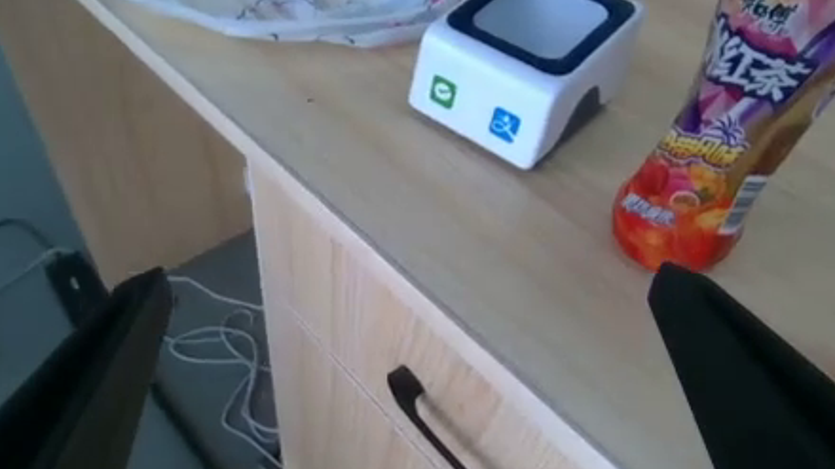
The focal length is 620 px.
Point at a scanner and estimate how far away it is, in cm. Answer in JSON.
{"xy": [526, 65], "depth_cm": 34.3}
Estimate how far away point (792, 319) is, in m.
0.324
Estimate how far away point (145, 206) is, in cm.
142.7
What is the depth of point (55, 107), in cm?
115.4
